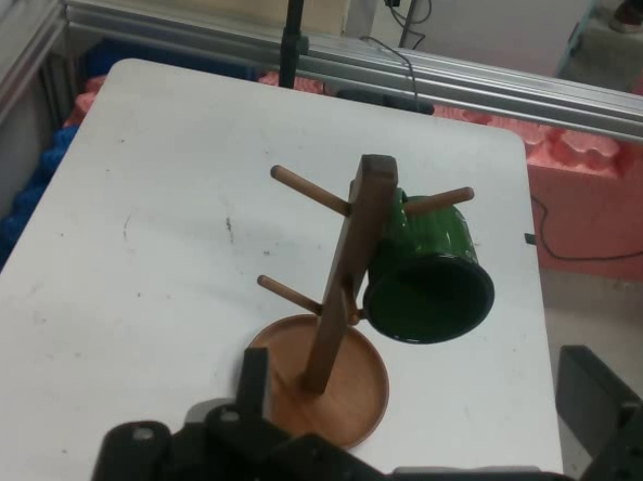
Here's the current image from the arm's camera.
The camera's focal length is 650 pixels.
| wooden mug rack position in the image | (347,272) |
